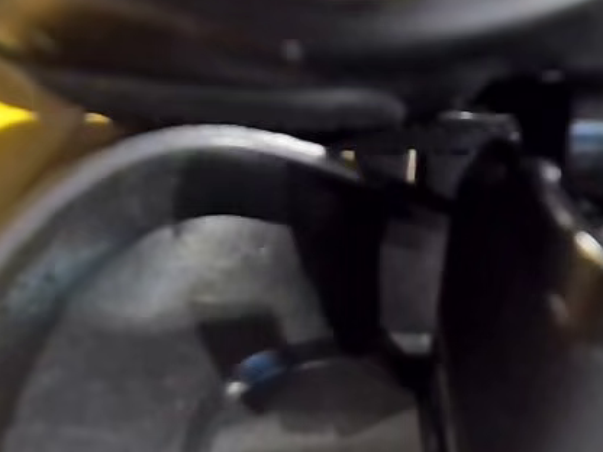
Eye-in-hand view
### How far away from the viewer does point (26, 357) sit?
80 millimeters or so.

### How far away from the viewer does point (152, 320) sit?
89 millimeters or so.

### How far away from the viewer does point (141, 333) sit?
89 millimeters or so.

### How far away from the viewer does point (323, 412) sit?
95 millimeters or so.

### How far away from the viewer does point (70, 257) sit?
77 millimeters or so.

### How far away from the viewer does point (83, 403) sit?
87 millimeters or so.

